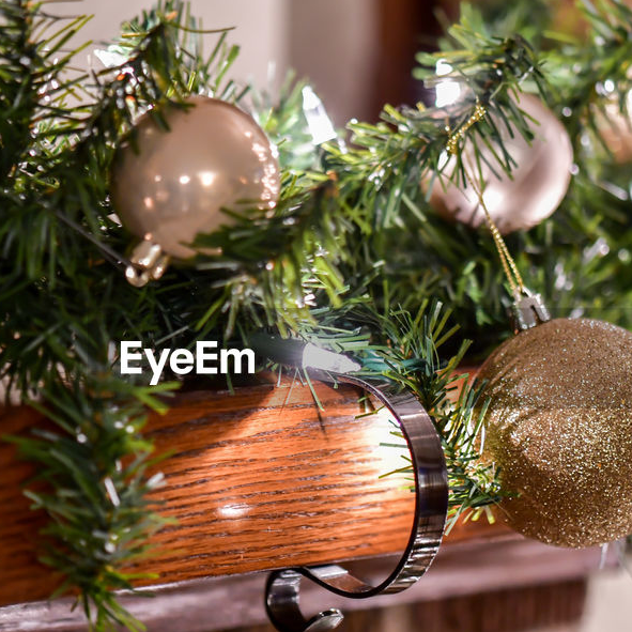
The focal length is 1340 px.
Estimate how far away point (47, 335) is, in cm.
42.4
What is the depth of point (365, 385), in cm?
47.1
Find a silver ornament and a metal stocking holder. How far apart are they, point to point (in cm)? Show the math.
Silver ornament: at (190, 178), depth ≈ 42.5 cm
Metal stocking holder: at (420, 522), depth ≈ 45.5 cm
Difference in the image plane ≈ 13.6 cm
Depth difference = 45.5 − 42.5 = 3.0 cm
Straight-line distance = √(difference in the image plane² + depth difference²) = √(13.6² + 3.0²) = 13.9 cm
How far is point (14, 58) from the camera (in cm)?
46.4
